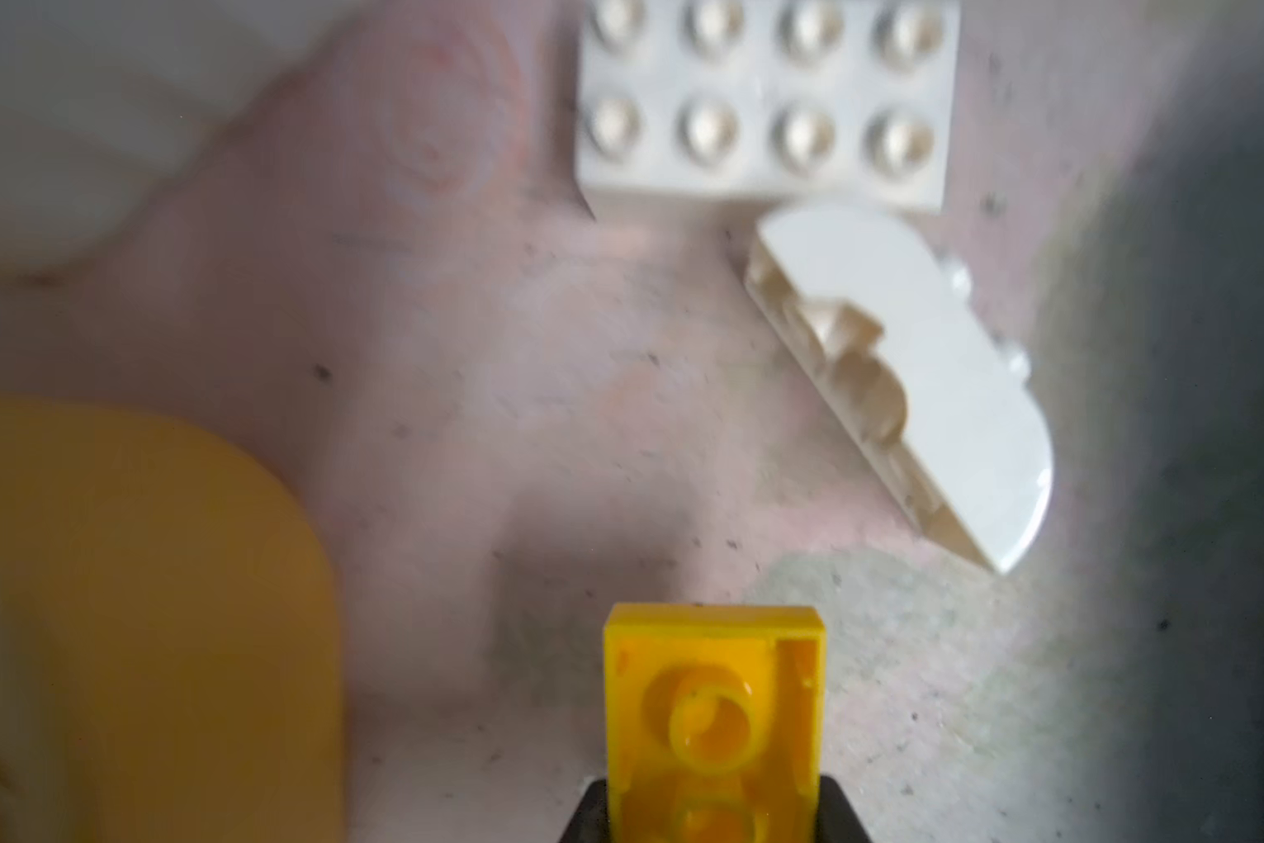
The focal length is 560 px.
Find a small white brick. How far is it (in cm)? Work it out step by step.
Pixel: (759, 97)
Opposite edges: (579, 96), (950, 116)
Apparent size = sqrt((950 - 579)^2 + (116 - 96)^2) = 372 px
Actual size: about 6.2 cm
Distance from the camera = focal length * actual size / apparent size = 560 * 6.2 / 372 = 9.3 cm
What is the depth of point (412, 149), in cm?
11.1
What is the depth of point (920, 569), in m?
0.119
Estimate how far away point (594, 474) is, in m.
0.117
